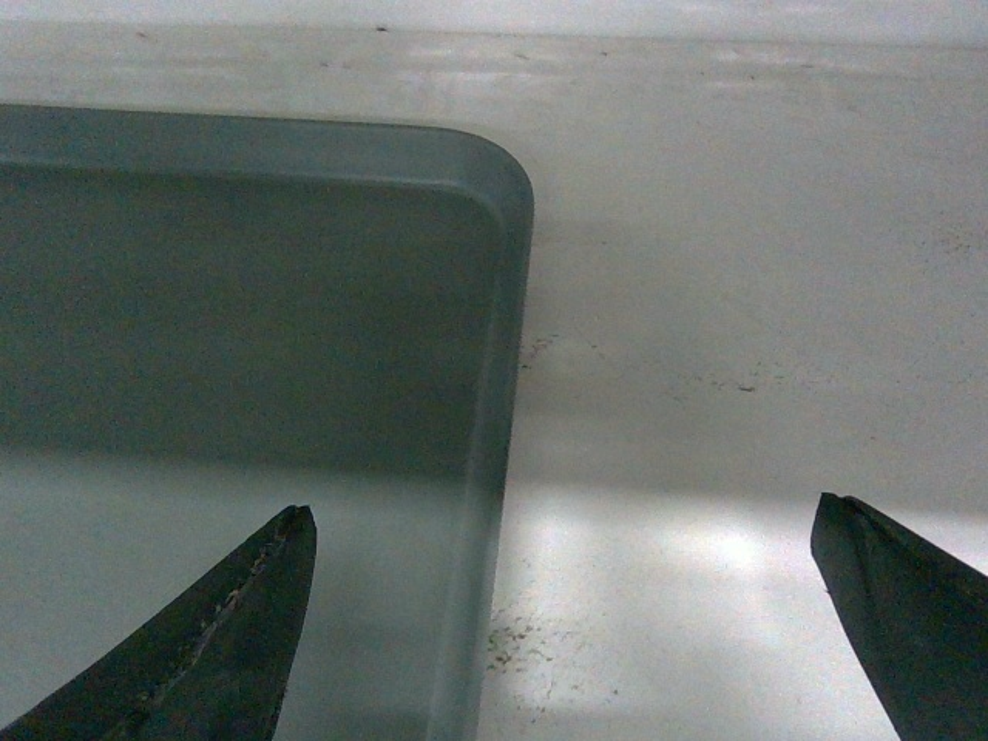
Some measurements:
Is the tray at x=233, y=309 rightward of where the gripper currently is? no
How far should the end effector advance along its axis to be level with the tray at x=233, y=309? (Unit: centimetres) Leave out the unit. 8.7
